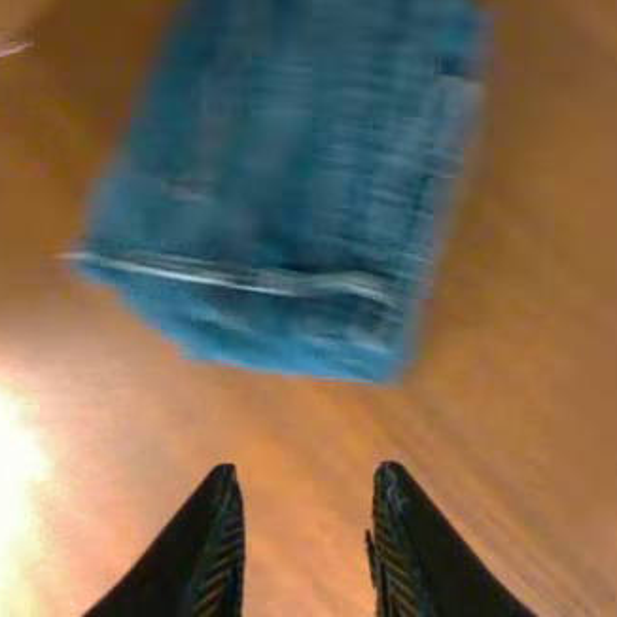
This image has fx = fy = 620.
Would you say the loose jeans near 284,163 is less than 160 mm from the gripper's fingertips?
No
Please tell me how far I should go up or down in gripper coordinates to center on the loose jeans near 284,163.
25 mm down
